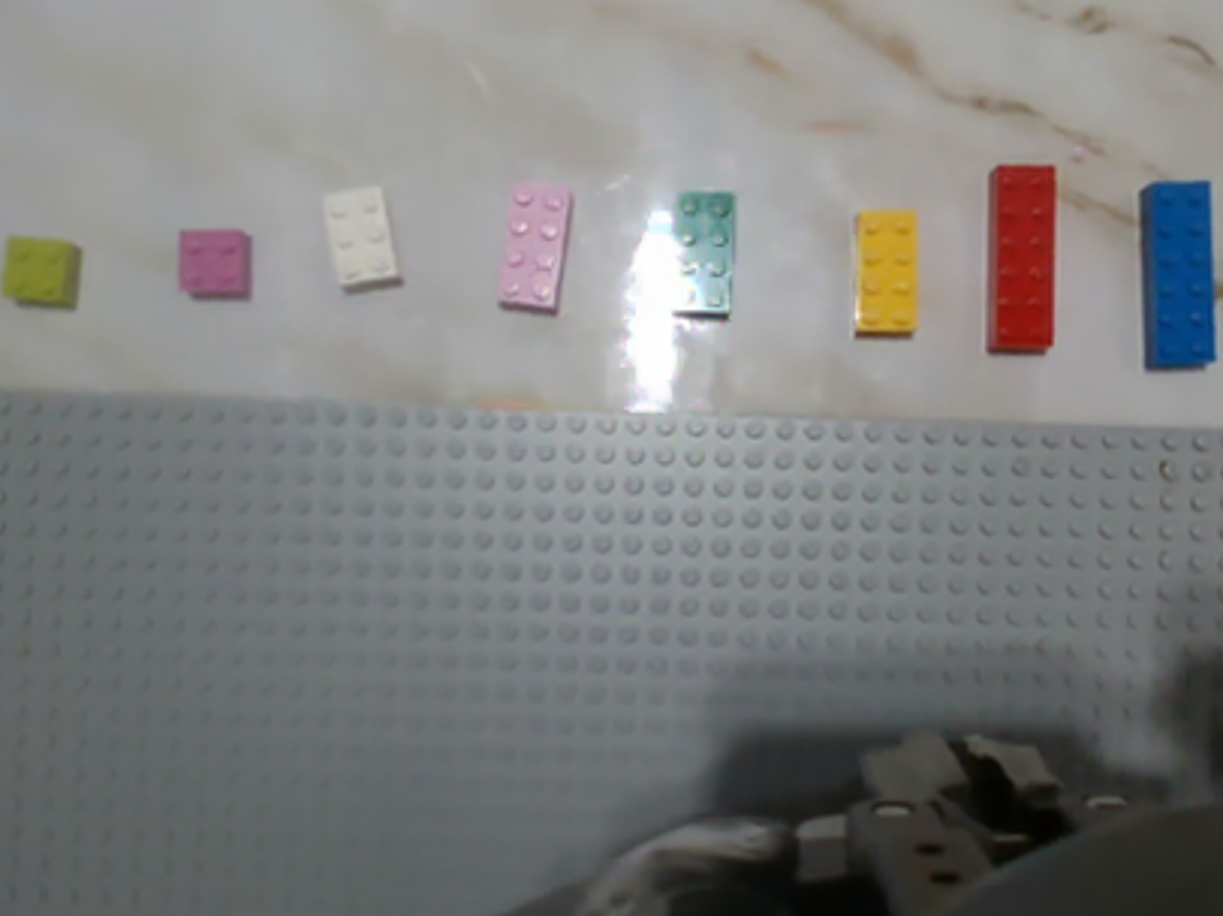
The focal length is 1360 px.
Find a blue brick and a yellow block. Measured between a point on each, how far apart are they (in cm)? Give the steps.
Blue brick: pixel (1173, 203), depth ~ 36.2 cm
Yellow block: pixel (887, 227), depth ~ 36.1 cm
Offset in the image plane ~ 7.6 cm
Depth offset = 36.2 - 36.1 = 0.1 cm
Straight-line distance = sqrt(offset in the image plane**2 + depth offset**2) = sqrt(7.6**2 + 0.1**2) = 7.6 cm
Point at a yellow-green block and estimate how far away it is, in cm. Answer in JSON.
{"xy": [43, 257], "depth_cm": 35.6}
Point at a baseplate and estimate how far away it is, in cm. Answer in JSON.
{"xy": [278, 664], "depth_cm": 35.9}
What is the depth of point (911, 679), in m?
0.362
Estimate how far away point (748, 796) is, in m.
0.359
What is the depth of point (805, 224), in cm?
36.8
